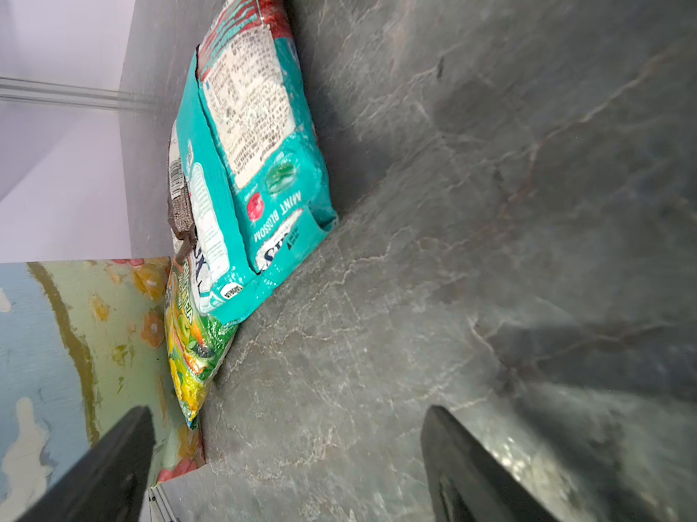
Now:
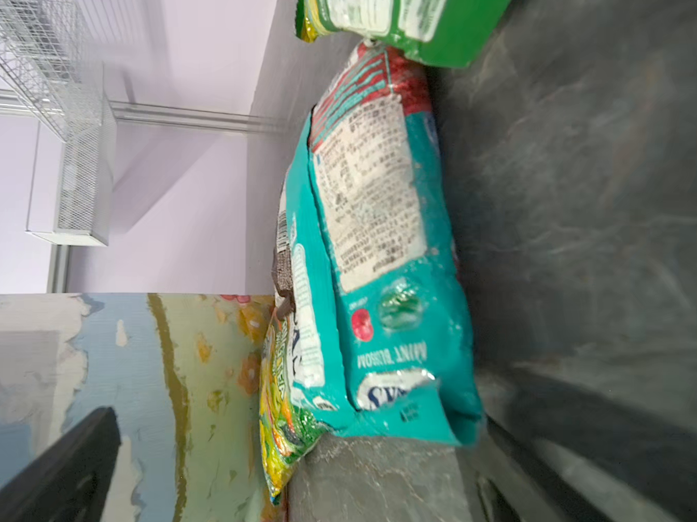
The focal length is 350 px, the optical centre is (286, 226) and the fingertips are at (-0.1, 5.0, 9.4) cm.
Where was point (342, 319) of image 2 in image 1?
[239, 211]
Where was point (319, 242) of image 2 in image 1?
[215, 156]
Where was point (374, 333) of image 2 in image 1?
[265, 205]
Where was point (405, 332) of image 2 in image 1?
[286, 190]
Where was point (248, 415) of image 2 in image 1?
[155, 365]
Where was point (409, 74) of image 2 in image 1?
[274, 9]
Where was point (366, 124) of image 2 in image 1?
[245, 46]
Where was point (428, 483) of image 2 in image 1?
[314, 321]
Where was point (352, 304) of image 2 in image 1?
[247, 196]
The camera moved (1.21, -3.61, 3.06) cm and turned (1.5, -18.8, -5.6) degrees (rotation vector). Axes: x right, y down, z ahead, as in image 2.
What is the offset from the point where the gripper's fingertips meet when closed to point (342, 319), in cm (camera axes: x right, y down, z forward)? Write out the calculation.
Same point in image 1: (239, 211)
Lens distortion: small
Without the rotation = (239, 211) rotated by (-1.5, 18.8, 5.6) degrees = (356, 221)
Parallax in y = 221 - 319 = -98 px
Pixels from centre = 221 - 226 = -5 px
Depth = (focal length * move down - pixels from centre * move ahead) / parallax = (350 * (-3.61) - (-5) * 3.06) / (-98) = (-1263.5 - (-15.3)) / (-98) = -1248.2 / (-98) = 12.7 cm
Right of the camera ~ 2.0 cm
Down from the camera ~ 3.2 cm
Offset = (right, down, depth) - fingertips = (2.0, 3.2, 12.7) - (-0.1, 5.0, 9.4) = (2.1, -1.8, 3.3) cm
Between the fingers? no
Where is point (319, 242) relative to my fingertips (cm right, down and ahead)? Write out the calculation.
Same point in image 1: (215, 156)
Lens distortion: small, but non-square pixels can throw off triangulation
Estimated depth ~ 15.0 cm
Right of the camera = (x - centre x) * depth / focal length = (319 - 286) * 15.0 / 350 = 1.4 cm
Down from the camera = (y - centre y) * depth / focal length = (242 - 226) * 15.0 / 350 = 0.7 cm
Offset = (right, down, depth) - fingertips = (1.4, 0.7, 15.0) - (-0.1, 5.0, 9.4) = (1.5, -4.3, 5.6) cm
Between the fingers? no
